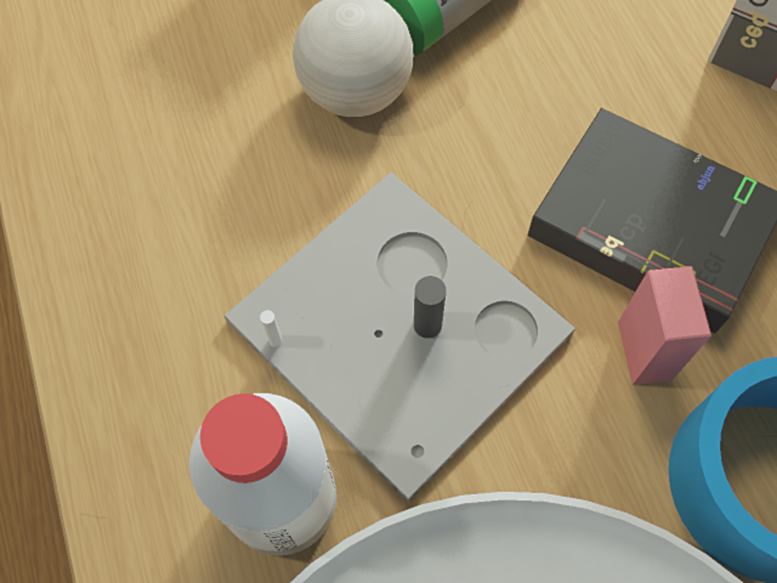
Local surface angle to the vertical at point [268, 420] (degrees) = 90
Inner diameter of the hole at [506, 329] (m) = 0.03
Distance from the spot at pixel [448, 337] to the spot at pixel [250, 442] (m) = 0.16
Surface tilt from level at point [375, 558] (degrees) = 38
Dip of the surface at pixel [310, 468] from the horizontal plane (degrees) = 60
